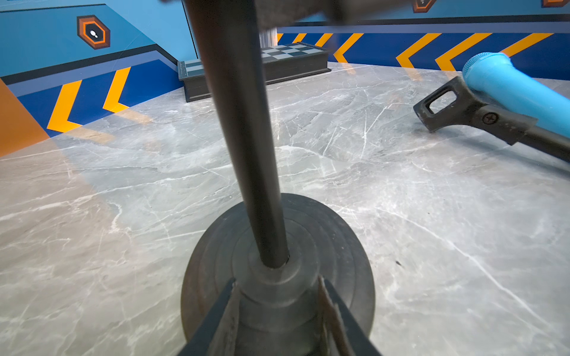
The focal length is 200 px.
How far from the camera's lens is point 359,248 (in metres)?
0.12

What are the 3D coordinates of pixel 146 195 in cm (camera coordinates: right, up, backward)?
(-12.9, -1.9, -19.4)

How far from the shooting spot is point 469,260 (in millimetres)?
128

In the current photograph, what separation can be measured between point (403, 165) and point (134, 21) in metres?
0.51

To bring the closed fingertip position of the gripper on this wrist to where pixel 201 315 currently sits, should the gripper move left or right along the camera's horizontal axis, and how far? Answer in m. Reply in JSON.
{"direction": "left", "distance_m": 0.040}

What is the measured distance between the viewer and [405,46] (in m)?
0.48

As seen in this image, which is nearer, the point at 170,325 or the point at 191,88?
the point at 170,325

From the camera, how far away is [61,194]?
203mm

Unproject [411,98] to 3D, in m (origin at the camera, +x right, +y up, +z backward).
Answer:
(0.209, 0.112, -0.314)

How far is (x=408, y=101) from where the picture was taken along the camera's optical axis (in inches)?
12.19

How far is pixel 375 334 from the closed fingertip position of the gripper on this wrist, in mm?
58

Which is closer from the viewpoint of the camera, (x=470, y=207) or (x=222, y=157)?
(x=470, y=207)

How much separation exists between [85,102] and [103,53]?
0.287 feet

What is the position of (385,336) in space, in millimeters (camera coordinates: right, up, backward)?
(55, -78, -103)

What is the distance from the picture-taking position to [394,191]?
17.5 centimetres

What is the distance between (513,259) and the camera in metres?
0.13

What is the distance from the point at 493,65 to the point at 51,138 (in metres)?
0.69

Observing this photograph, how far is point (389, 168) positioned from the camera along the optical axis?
19.7 centimetres

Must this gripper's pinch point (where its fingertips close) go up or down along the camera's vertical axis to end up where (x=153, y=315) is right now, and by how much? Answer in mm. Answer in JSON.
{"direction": "down", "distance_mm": 27}

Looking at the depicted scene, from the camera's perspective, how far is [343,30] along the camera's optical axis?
0.54 m

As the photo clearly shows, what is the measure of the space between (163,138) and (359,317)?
0.29 m

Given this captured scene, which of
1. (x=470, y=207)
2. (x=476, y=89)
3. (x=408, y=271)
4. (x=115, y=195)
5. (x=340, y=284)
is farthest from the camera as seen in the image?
(x=476, y=89)

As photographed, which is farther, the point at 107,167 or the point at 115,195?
the point at 107,167

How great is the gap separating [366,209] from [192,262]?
5.24 inches

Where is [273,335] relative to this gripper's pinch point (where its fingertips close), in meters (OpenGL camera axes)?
(-0.003, -0.018, 0.005)

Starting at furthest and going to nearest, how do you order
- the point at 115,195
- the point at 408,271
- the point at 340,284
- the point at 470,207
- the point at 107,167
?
the point at 107,167
the point at 115,195
the point at 470,207
the point at 408,271
the point at 340,284

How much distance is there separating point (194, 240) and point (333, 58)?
0.61m
